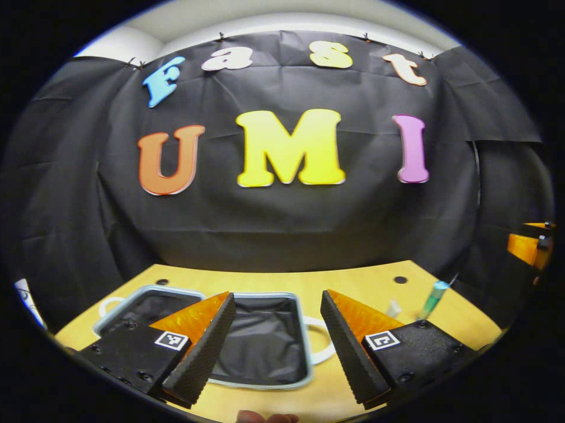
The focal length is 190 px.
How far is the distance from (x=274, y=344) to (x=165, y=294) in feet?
1.024

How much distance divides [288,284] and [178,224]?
1.508 feet

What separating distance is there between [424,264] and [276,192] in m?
0.705

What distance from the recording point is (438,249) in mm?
571

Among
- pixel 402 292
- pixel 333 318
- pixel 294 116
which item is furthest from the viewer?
pixel 294 116

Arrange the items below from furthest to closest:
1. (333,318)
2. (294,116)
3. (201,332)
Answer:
(294,116)
(333,318)
(201,332)

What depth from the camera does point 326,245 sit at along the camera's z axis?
0.602 m

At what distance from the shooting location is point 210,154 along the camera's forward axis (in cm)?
58.2

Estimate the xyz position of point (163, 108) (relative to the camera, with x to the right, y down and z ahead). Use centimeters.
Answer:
(-51.7, -51.3, 57.0)

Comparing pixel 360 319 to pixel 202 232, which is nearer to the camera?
pixel 360 319

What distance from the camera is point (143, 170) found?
0.596 m

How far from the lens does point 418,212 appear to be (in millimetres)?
571

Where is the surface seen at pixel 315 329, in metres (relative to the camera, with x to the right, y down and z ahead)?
(0.073, 0.293, 0.328)

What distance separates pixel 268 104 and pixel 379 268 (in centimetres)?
77.3

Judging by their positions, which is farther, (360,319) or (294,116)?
(294,116)

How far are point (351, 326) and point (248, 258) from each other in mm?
583

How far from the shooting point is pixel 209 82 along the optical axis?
55.3 cm

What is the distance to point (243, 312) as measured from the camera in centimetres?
38.6

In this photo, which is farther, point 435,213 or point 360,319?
point 435,213

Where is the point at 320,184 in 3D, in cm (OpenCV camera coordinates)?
(11.8, -9.7, 56.7)

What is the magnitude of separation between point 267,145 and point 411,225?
61.0cm

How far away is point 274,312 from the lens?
0.386m

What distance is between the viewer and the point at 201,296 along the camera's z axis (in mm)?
382
